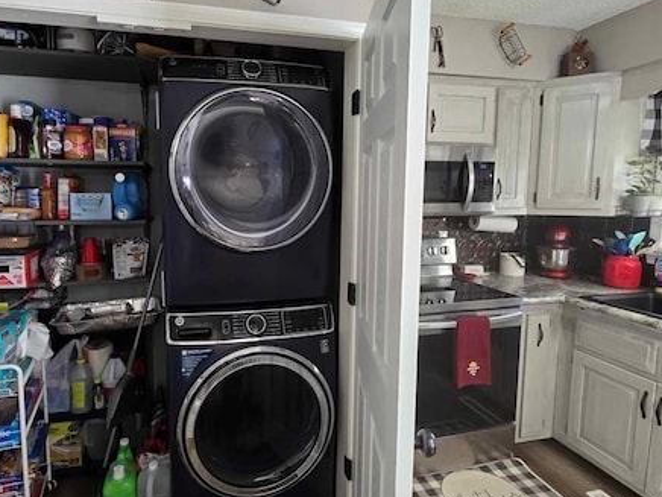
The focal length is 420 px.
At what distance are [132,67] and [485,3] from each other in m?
1.89

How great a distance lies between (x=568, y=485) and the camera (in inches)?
91.5

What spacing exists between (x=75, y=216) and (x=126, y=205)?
0.24 metres

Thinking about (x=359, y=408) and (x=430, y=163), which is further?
(x=430, y=163)

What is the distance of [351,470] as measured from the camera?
1.74 metres

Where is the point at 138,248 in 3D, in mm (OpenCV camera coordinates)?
(-991, 0, 2047)

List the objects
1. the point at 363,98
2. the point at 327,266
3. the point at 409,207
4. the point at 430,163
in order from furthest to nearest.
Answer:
the point at 430,163
the point at 327,266
the point at 363,98
the point at 409,207

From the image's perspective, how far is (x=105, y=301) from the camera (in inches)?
77.0

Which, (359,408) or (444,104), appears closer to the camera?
(359,408)

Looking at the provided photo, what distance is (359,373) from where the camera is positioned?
1551 mm

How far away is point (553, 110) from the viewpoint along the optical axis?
2790mm

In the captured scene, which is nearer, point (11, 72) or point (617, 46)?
point (11, 72)

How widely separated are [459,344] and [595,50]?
2031mm

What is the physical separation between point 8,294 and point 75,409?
0.68 m

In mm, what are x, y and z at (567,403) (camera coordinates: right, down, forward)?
(1300, 868, 2613)

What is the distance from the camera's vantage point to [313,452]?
177cm

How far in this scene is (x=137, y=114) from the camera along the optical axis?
2193mm

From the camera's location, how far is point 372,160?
4.19 ft

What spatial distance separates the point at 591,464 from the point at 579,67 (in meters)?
2.26

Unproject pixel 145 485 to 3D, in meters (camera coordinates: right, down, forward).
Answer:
(-0.82, 1.03, 1.77)

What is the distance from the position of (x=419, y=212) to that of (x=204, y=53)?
4.57ft

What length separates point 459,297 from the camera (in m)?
2.38

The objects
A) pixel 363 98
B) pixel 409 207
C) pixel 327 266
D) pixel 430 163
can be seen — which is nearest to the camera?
pixel 409 207
